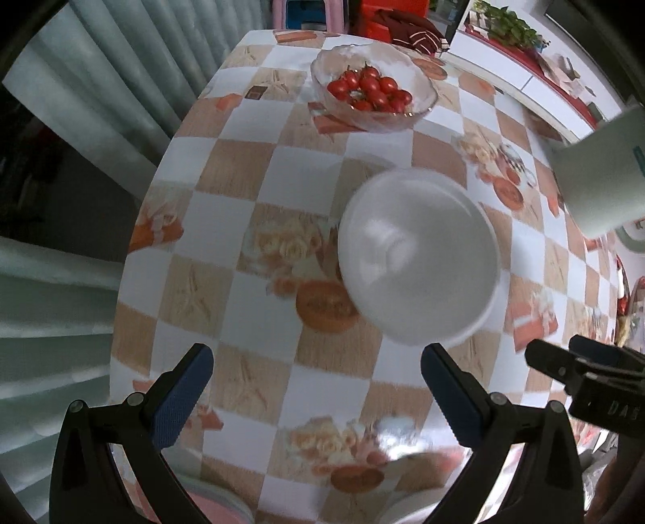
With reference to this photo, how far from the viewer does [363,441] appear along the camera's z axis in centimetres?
18.8

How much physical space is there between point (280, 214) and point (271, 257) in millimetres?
39

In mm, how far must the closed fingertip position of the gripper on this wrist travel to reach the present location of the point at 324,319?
71

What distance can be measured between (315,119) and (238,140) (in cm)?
8.4

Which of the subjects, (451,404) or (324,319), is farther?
(324,319)

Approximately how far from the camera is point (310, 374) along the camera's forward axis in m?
0.197

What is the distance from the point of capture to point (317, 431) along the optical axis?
190 millimetres

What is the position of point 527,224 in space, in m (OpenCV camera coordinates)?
(0.256, -0.060, 0.216)

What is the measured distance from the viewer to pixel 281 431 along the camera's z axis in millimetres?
190

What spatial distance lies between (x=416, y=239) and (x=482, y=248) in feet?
0.199

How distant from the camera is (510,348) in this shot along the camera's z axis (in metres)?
0.198

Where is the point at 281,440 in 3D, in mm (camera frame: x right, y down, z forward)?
(-33, 153, 188)

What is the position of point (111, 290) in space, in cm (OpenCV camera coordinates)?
(-50.6, 4.1, 45.5)

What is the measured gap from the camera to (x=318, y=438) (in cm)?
18.9

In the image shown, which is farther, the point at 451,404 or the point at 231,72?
the point at 231,72

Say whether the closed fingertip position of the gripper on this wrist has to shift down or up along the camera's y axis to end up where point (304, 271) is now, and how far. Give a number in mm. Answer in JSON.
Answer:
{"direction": "up", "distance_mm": 37}

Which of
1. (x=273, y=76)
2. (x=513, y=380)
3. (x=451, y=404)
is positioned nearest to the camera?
(x=451, y=404)

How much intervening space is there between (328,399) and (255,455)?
95mm

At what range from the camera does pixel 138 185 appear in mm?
517

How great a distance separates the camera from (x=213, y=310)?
0.665 ft

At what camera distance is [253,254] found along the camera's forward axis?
20.9 centimetres

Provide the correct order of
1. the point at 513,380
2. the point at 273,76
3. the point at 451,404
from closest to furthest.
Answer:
the point at 451,404 → the point at 513,380 → the point at 273,76

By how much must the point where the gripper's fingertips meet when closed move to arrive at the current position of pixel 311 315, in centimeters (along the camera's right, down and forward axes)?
(-0.4, 0.0, 7.2)

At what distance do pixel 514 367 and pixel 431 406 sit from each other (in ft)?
0.366

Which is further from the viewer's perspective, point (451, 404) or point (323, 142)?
point (323, 142)

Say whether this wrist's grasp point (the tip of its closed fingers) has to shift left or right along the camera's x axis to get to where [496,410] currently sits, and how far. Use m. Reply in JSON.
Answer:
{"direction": "right", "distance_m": 0.055}

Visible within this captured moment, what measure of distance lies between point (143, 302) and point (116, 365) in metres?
0.088
